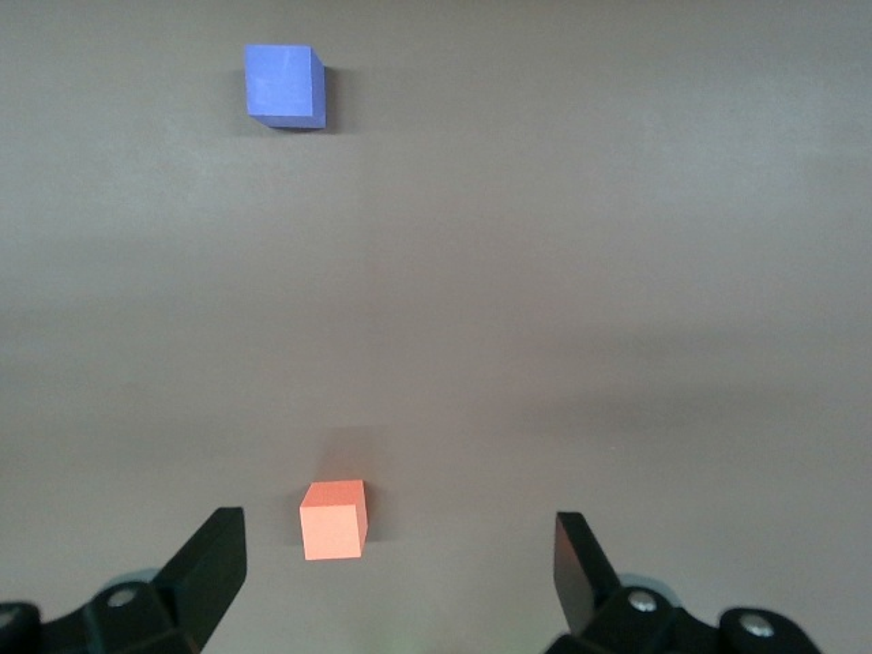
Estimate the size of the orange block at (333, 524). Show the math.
Actual span ≈ 8.2 cm
Edges: (331, 481), (335, 557)
Apparent span = √((335 - 331)² + (557 - 481)²) = 76 px
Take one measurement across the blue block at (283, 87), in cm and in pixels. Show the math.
Actual span ≈ 7.1 cm
Edges: (247, 87), (324, 87)
Apparent span = 324 - 247 = 77 px
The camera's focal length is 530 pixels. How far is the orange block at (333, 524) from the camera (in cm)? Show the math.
Depth = focal length · actual span / apparent span = 530 · 8.2 / 76 = 57.2 cm
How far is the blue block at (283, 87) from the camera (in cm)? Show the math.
Depth = focal length · actual span / apparent span = 530 · 7.1 / 77 = 48.9 cm
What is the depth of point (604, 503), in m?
0.624
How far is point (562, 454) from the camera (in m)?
0.611
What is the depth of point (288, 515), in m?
0.620
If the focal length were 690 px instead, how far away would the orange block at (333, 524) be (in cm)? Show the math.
Depth = focal length · actual span / apparent span = 690 · 8.2 / 76 = 74.4 cm
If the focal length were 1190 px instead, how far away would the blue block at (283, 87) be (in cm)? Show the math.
Depth = focal length · actual span / apparent span = 1190 · 7.1 / 77 = 109.7 cm
